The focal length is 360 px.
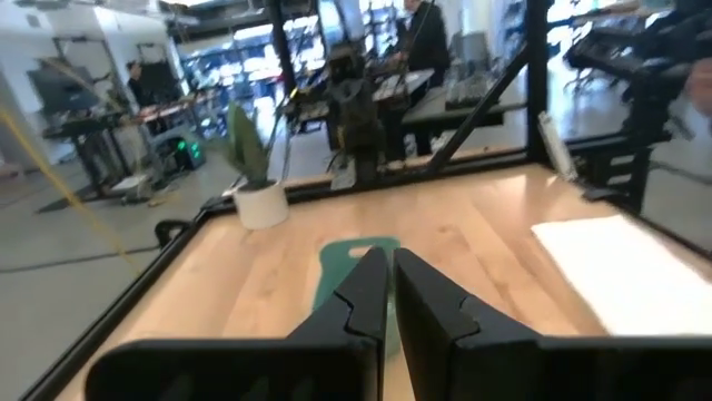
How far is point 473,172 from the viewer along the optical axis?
76.0cm

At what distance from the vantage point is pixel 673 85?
682 millimetres

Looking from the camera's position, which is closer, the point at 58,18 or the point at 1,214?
the point at 58,18

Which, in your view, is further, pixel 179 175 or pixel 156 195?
pixel 179 175

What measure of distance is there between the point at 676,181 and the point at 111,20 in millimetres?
5381

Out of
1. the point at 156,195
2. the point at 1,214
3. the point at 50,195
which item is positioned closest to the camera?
the point at 156,195

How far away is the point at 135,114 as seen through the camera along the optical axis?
376.2cm

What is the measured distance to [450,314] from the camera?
0.217 feet

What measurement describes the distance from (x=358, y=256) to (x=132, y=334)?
0.997 feet

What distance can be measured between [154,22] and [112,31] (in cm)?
45.0

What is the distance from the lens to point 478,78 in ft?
4.37

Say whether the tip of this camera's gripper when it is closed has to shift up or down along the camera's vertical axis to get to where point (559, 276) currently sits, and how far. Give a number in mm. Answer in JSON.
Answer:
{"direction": "down", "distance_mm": 65}

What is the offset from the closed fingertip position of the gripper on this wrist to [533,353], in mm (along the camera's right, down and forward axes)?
(8, -3, -72)

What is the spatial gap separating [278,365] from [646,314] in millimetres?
410

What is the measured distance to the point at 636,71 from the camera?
70.6cm

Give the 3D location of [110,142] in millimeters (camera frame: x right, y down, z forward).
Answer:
(-2574, -643, 3700)

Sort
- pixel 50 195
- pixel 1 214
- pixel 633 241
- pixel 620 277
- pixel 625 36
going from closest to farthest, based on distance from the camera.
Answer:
pixel 620 277, pixel 633 241, pixel 625 36, pixel 1 214, pixel 50 195

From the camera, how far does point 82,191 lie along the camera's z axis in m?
3.86

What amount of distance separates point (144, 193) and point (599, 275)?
4109 mm

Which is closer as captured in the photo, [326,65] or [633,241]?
[633,241]

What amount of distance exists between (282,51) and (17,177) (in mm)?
5815

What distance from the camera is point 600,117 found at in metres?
3.04

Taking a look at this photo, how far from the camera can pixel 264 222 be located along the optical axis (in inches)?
27.06

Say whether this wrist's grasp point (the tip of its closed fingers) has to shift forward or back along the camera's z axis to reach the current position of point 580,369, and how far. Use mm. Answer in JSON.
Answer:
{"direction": "back", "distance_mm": 74}

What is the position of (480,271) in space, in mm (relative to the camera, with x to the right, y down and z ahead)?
(153, 84, 453)

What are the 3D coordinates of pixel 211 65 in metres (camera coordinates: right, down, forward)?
(-1.761, -1.663, 4.291)

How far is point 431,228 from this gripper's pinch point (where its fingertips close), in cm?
47.5
